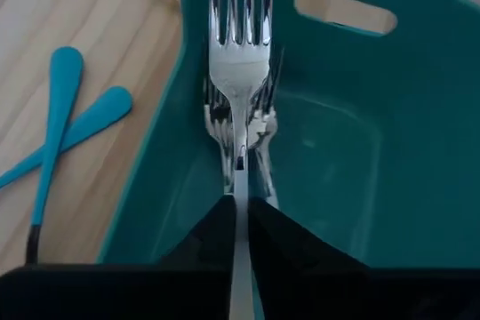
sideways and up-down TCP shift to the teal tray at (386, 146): Right 9.3 cm; up 0.5 cm.
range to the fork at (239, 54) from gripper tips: 6.0 cm.
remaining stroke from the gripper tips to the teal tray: 7.3 cm.
